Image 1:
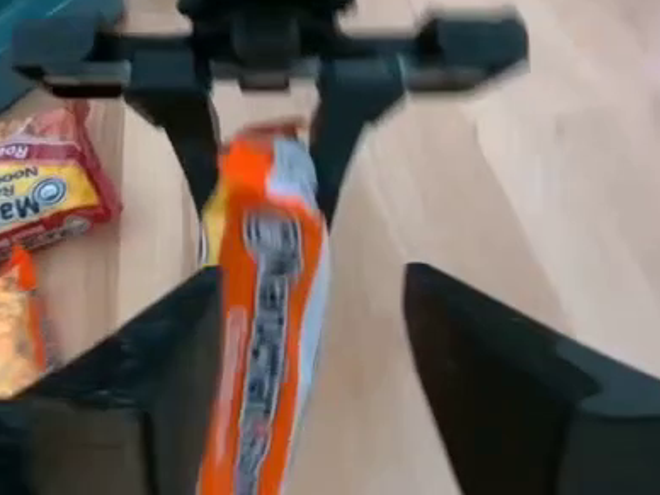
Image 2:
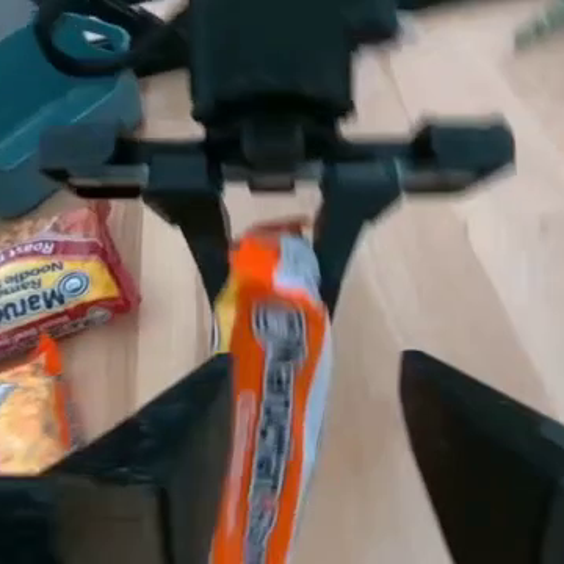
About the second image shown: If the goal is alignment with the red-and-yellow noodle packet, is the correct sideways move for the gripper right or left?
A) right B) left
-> B
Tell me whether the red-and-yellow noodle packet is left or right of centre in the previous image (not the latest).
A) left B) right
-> A
